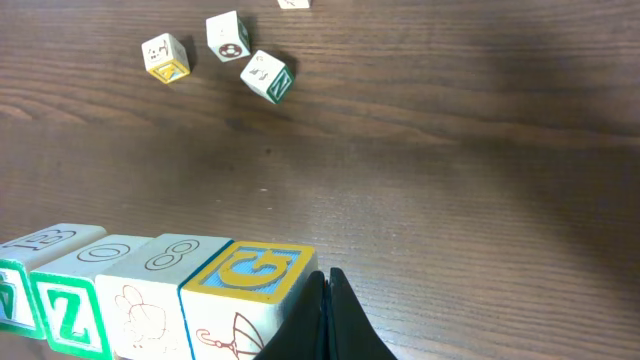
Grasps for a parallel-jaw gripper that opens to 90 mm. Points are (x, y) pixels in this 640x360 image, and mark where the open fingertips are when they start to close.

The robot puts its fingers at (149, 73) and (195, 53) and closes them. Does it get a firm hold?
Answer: Yes

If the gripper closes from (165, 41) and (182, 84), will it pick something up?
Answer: Yes

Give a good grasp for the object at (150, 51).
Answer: [[140, 66], [206, 51]]

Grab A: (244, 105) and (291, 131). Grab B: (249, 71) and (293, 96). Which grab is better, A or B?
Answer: B

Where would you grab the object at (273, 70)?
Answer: [[250, 115], [294, 52]]

